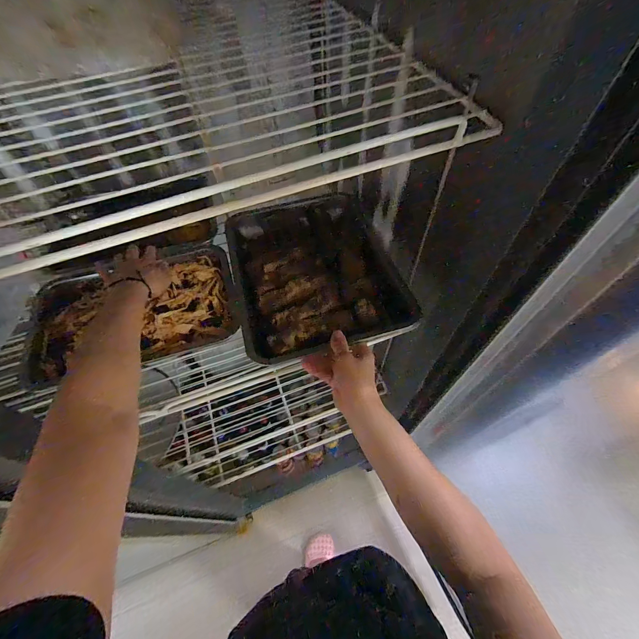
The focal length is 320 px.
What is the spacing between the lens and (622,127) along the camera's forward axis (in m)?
0.211

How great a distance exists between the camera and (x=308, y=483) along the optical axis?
46.54 inches

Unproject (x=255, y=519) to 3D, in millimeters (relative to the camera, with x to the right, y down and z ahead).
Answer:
(-234, 726, 1155)

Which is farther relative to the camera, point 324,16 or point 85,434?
point 324,16

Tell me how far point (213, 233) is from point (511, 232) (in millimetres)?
491

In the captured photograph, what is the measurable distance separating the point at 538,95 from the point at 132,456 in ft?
1.533

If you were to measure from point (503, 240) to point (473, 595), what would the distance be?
36.1 centimetres

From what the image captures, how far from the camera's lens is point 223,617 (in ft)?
3.439

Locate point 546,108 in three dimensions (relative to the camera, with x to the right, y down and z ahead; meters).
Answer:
(0.181, -0.168, 0.253)

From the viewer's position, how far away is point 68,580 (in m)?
0.213

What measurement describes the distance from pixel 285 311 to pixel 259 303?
43 mm

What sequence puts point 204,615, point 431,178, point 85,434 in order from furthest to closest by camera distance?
point 204,615 → point 431,178 → point 85,434

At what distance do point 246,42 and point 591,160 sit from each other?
1.848 feet

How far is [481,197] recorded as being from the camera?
343mm

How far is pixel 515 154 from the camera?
0.947 ft

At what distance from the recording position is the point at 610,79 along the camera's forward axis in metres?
0.207

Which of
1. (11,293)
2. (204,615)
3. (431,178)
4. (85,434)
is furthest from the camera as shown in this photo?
(204,615)

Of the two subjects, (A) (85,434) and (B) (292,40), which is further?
(B) (292,40)

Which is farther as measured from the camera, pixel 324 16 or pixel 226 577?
pixel 226 577

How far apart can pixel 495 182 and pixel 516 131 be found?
0.047 m

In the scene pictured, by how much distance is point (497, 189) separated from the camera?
31.9cm

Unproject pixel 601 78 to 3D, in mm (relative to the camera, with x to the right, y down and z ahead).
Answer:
(189, -161, 212)

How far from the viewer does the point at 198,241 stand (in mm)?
593
